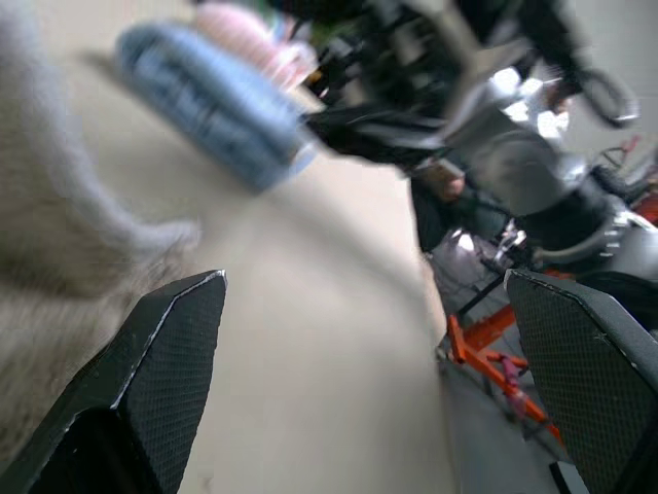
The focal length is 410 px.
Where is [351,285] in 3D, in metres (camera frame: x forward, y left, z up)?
(0.281, -0.015, -0.026)

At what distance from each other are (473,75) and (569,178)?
124 millimetres

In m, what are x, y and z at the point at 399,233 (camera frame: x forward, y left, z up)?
(0.435, -0.075, 0.017)

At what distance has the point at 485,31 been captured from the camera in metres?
0.183

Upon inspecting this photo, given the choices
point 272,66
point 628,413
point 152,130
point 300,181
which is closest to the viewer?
point 628,413

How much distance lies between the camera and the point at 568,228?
294 millimetres

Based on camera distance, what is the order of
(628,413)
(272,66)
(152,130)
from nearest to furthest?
(628,413)
(152,130)
(272,66)

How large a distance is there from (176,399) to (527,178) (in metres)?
0.273

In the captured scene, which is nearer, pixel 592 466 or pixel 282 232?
pixel 592 466

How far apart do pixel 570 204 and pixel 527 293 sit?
0.231 metres

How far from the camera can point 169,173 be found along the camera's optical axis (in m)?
0.244

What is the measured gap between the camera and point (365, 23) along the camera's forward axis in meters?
0.210

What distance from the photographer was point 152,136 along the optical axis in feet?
0.872

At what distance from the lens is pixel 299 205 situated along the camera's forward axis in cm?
32.8

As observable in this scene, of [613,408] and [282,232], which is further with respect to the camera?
[282,232]

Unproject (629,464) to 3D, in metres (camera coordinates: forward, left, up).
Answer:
(0.061, -0.046, -0.033)

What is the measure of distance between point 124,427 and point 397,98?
0.630ft

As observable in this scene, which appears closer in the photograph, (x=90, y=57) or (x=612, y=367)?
(x=612, y=367)

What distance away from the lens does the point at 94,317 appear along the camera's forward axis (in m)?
0.116

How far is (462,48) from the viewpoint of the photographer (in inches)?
7.49

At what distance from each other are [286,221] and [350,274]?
60 mm

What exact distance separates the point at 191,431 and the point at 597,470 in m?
0.071

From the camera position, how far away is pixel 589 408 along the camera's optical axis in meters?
0.069
